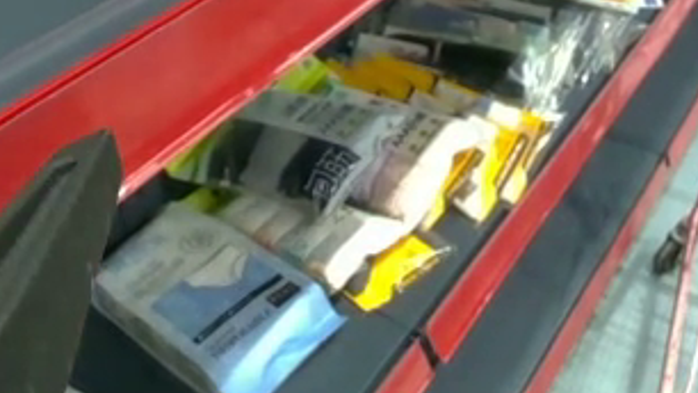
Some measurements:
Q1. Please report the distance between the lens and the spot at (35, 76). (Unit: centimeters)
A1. roughly 20.9 cm

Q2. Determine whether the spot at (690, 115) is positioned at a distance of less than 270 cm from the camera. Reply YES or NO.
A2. YES

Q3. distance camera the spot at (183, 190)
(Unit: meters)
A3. roughly 0.791 m

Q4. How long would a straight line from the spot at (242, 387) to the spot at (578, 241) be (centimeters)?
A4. roughly 75.8 cm

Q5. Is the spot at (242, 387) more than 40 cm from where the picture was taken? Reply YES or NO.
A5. YES

